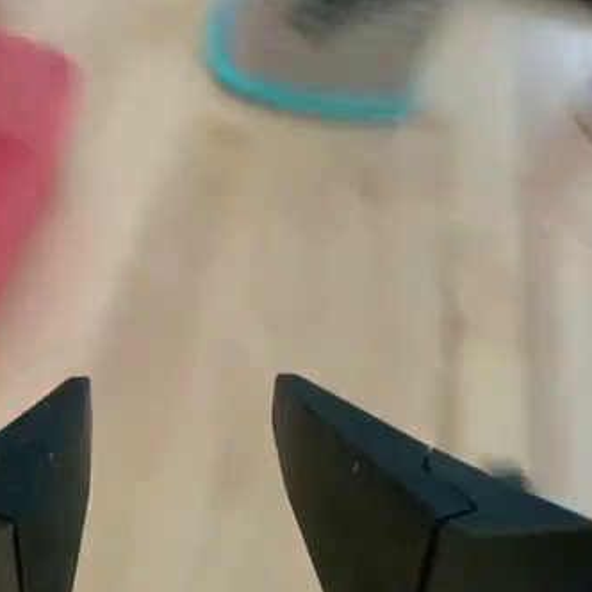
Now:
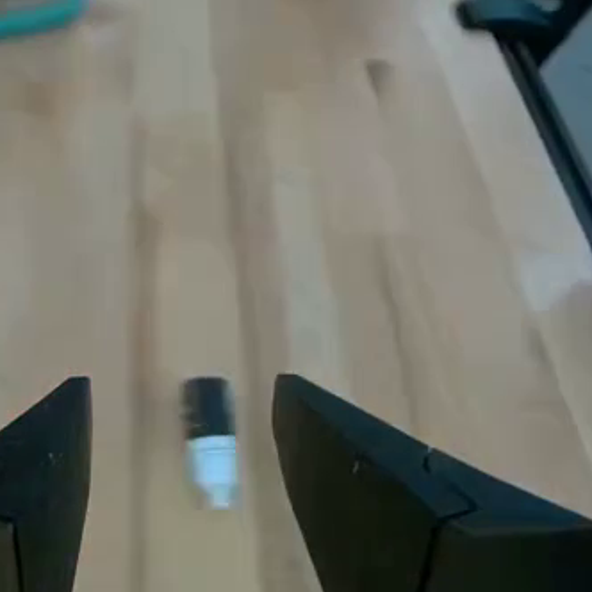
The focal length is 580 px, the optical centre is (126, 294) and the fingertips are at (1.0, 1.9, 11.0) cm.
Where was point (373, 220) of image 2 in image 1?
out of view
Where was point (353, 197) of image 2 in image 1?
out of view
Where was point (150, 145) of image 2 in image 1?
[460, 253]
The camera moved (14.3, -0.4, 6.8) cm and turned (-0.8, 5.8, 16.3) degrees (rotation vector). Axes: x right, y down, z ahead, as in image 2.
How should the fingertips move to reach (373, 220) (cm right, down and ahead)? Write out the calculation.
In image 1: out of view, so can't triangulate
Estimated depth ≈ 29.2 cm
Right of the camera ≈ 12.6 cm
Down from the camera ≈ -3.8 cm
Offset = (right, down, depth) - fingertips = (12.6, -3.8, 29.2) - (1.0, 1.9, 11.0) = (11.6, -5.7, 18.2) cm
Between the fingers? no
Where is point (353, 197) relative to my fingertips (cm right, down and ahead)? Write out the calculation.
In image 1: out of view, so can't triangulate
Estimated depth ≈ 29.9 cm
Right of the camera = (x - centre x) × depth / focal length = (353 - 126) × 29.9 / 580 = 11.7 cm
Down from the camera = (y - centre y) × depth / focal length = (197 - 294) × 29.9 / 580 = -5.0 cm
Offset = (right, down, depth) - fingertips = (11.7, -5.0, 29.9) - (1.0, 1.9, 11.0) = (10.7, -6.9, 18.9) cm
Between the fingers? no
